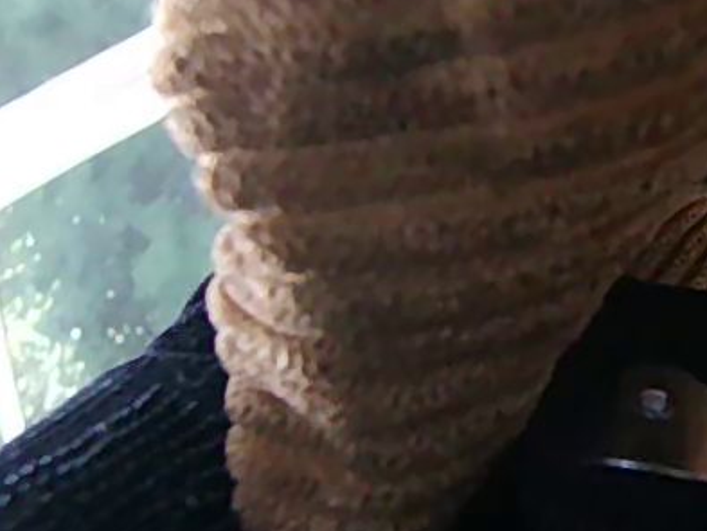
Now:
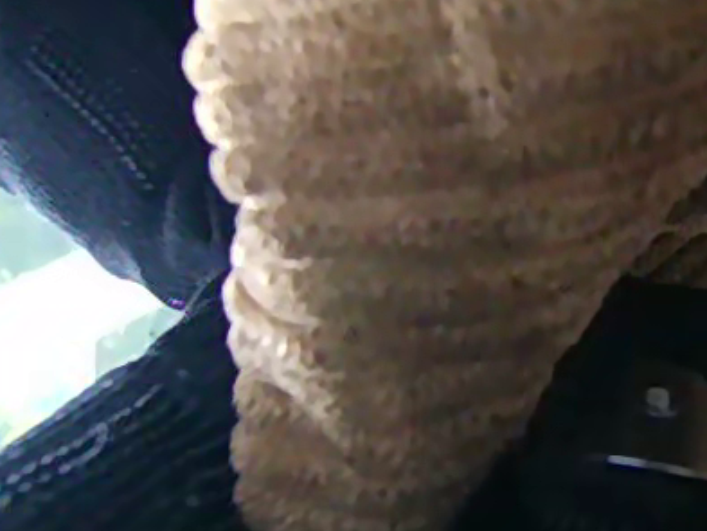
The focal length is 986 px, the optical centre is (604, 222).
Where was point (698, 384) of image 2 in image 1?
on the gripper
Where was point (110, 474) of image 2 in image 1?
on the gripper
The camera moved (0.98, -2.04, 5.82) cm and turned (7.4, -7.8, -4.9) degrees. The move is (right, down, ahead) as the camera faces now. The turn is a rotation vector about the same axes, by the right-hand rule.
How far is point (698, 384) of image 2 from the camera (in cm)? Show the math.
Match in image 1: it moves with the camera, so can't triangulate
Depth by eye ≈ 9.9 cm
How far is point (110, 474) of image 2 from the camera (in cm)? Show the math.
Match in image 1: it moves with the camera, so can't triangulate
Depth by eye ≈ 9.2 cm
